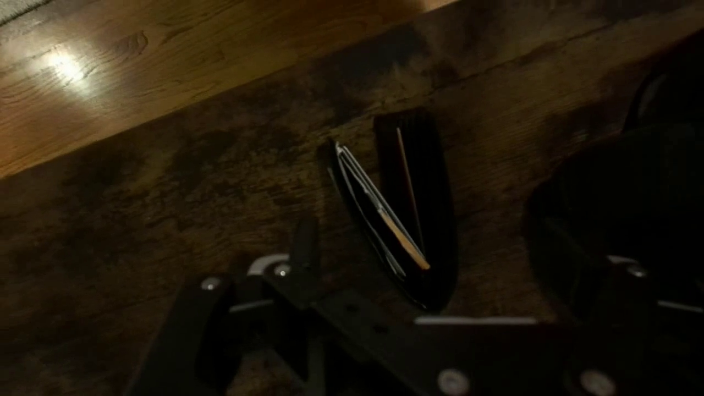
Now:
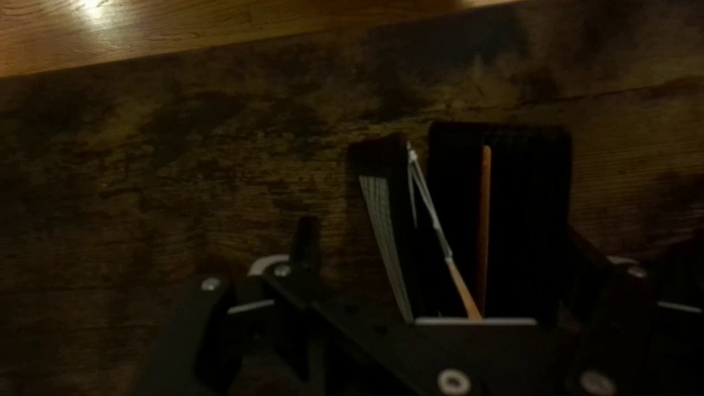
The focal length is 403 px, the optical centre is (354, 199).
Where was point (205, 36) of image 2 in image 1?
[186, 81]
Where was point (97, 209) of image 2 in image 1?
[147, 237]
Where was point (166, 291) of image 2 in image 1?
hidden
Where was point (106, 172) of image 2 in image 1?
[148, 208]
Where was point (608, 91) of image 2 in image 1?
[493, 66]
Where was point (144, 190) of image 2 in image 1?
[178, 214]
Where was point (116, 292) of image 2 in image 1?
[174, 296]
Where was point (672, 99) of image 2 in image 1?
[539, 61]
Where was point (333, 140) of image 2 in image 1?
[306, 146]
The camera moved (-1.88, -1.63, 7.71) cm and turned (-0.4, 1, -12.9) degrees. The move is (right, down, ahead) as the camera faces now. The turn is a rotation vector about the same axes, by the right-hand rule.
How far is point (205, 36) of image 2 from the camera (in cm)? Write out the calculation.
In image 1: (186, 81)
Lens distortion: small
Without the rotation = (186, 81) rotated by (0.4, -1, 12.9) degrees = (209, 41)
Shift in y = 41 - 36 = 5 px, too small to triangulate
Depth by eye: about 97.4 cm
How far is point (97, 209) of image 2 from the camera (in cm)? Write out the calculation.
In image 1: (147, 237)
Lens distortion: small
Without the rotation = (147, 237) rotated by (0.4, -1, 12.9) degrees = (135, 186)
Shift in x = 135 - 97 = 38 px
Pixels from centre = 135 - 354 = -219 px
Depth = (focal length * move right - pixels from centre * move ahead) / shift = (403 * (-1.88) - (-219) * 7.71) / 38 = (-757.64 - (-1688.49)) / 38 = 930.85 / 38 = 24.5 cm
